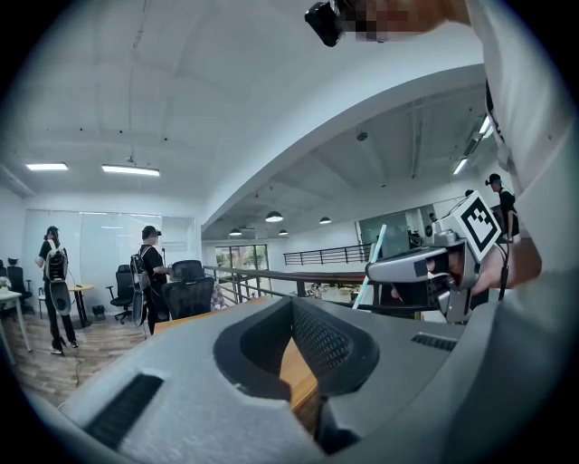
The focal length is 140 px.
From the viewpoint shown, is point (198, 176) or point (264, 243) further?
point (264, 243)

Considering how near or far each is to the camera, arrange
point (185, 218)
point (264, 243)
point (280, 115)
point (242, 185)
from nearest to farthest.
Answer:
point (280, 115) < point (242, 185) < point (185, 218) < point (264, 243)

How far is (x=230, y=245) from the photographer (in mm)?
6621

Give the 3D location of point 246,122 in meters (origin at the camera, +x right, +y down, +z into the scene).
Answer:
(-0.741, -1.848, 1.922)

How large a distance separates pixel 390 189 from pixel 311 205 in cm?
397.5

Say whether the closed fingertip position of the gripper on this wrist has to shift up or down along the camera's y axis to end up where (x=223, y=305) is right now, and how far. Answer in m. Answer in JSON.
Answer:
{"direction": "down", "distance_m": 1.202}

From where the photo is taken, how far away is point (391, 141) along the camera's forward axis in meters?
2.817

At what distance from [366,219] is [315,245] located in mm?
3034

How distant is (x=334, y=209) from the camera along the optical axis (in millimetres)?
6795

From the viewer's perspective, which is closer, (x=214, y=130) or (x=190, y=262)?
(x=190, y=262)

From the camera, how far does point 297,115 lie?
1.147 m

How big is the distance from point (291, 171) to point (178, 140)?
316.7cm

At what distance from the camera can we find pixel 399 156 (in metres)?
3.411

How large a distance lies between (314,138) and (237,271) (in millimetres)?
2025

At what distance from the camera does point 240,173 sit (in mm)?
1915

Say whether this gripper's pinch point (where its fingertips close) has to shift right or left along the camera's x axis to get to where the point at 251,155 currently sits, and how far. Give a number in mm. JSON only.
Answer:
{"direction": "left", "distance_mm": 529}

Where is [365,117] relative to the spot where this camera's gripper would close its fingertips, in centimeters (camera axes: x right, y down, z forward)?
(61.5, -98.4, 73.2)

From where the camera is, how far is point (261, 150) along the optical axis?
1.540m

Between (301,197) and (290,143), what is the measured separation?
15.813 feet

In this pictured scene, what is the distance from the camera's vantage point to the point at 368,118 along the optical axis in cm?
84.8

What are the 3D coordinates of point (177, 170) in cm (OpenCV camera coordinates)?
(-301.4, -161.4, 289.1)

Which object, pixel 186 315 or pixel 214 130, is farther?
pixel 214 130

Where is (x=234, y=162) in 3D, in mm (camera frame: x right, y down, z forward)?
(-951, -1177, 2124)

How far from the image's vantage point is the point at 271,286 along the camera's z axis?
7737mm

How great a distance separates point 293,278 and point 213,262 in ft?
20.405

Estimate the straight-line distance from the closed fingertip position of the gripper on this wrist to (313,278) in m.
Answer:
1.034

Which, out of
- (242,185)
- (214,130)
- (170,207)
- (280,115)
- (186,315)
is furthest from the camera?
(170,207)
